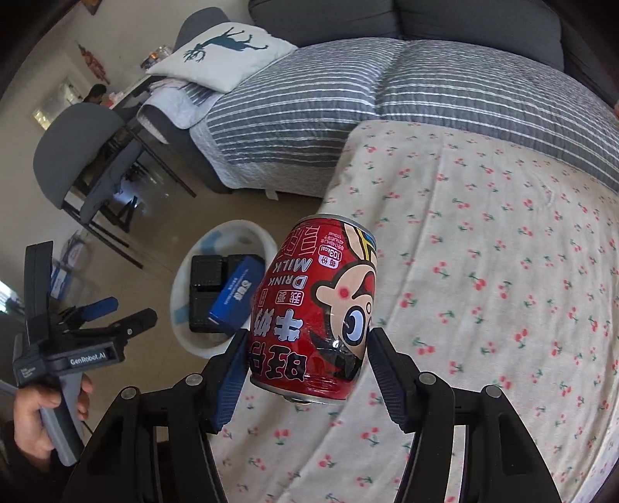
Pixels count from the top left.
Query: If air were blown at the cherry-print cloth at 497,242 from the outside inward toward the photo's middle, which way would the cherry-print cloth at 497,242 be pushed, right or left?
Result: left
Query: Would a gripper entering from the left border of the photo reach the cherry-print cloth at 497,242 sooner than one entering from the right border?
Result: no
